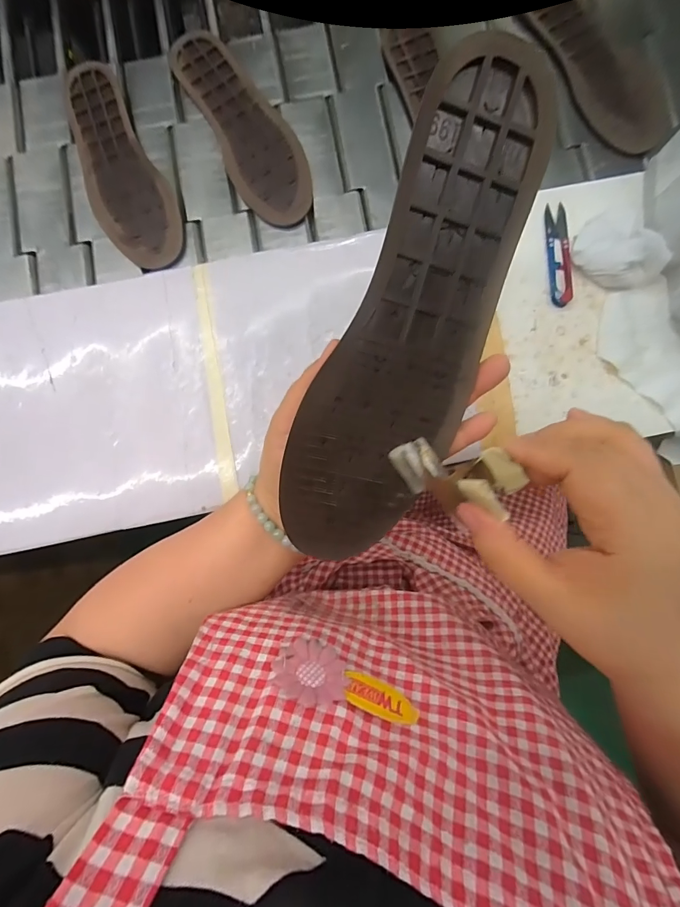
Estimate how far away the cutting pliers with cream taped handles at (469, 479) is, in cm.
22.0
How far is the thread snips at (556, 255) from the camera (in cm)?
38.6
